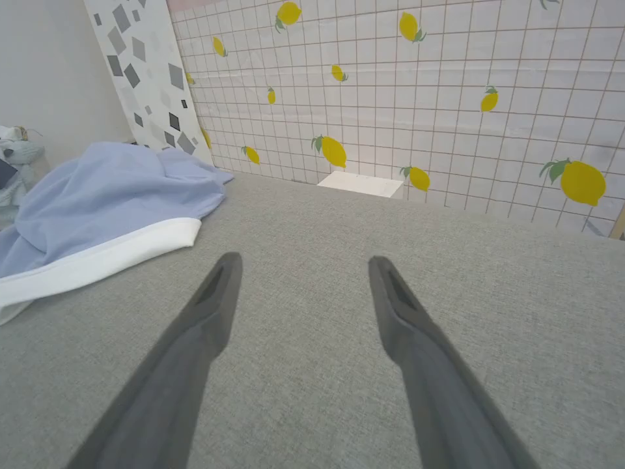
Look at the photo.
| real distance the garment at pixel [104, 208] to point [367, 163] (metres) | 0.72 |
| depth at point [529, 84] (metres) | 0.63 |
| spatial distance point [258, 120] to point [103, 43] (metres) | 0.84 |
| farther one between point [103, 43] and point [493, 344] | point [103, 43] |
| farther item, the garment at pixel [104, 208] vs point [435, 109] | point [435, 109] |
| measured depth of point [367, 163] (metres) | 0.92 |
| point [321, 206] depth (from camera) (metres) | 0.37 |
